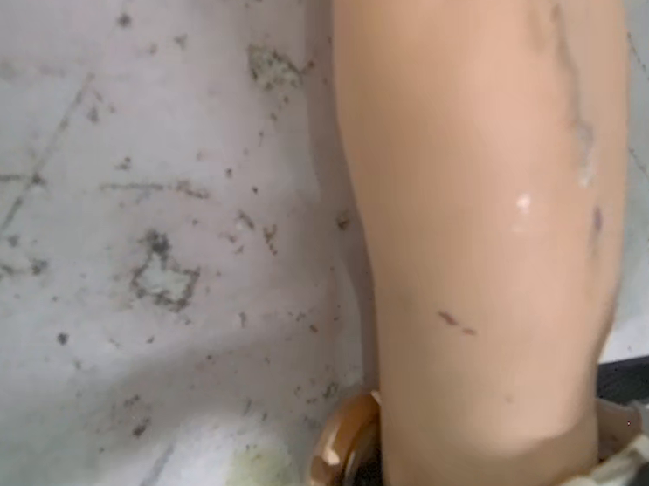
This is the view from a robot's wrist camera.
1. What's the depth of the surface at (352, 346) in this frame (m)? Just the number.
0.126
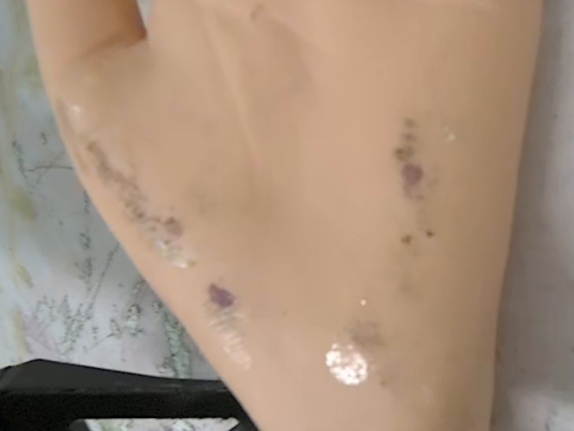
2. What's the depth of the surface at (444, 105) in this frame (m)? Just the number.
0.082
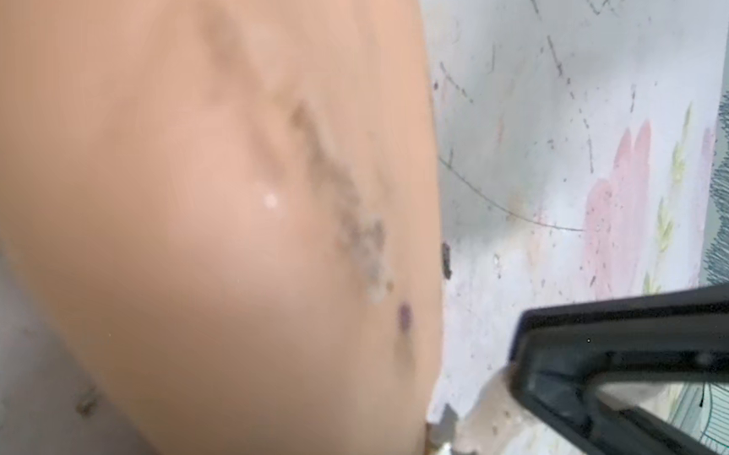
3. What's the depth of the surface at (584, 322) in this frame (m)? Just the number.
0.123
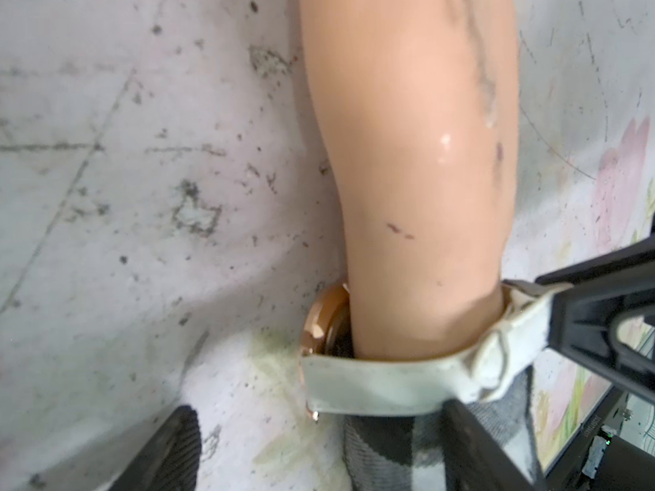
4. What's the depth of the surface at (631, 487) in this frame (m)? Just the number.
0.345
